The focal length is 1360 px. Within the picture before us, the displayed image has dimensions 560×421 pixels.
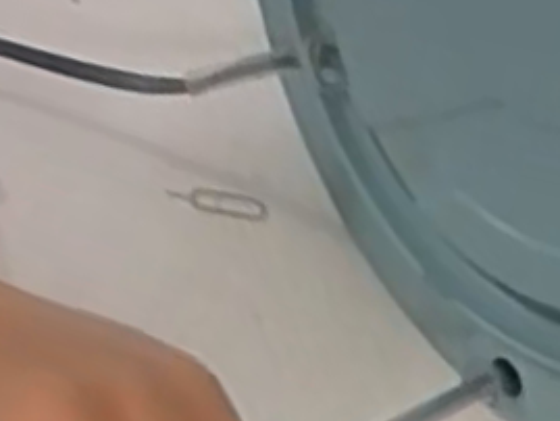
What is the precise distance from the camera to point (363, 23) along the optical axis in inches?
13.13

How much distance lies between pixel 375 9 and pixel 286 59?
43mm

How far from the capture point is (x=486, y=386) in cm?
33.5

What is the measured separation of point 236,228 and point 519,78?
124 millimetres

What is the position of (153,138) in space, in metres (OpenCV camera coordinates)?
(-0.038, -0.022, 0.410)

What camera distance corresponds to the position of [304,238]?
0.40m

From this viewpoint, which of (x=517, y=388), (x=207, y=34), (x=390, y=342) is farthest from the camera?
(x=207, y=34)

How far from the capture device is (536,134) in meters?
0.29

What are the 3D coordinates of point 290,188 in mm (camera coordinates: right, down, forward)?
(3, -6, 404)

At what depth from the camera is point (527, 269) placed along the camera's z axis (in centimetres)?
31.0

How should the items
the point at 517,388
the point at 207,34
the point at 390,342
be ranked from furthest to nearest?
the point at 207,34
the point at 390,342
the point at 517,388

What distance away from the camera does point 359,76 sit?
341mm

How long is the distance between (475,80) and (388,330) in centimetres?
9.8

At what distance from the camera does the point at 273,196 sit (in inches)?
15.90

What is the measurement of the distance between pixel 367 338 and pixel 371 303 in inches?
0.45

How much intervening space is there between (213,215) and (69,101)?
2.29 inches

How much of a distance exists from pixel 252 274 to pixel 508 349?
0.09m

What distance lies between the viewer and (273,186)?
0.41 meters

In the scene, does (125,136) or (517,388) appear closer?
(517,388)

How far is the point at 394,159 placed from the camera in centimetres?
33.8

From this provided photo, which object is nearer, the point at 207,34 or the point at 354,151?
the point at 354,151

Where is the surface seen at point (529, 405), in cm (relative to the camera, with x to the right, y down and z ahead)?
(5.9, 4.6, 33.3)
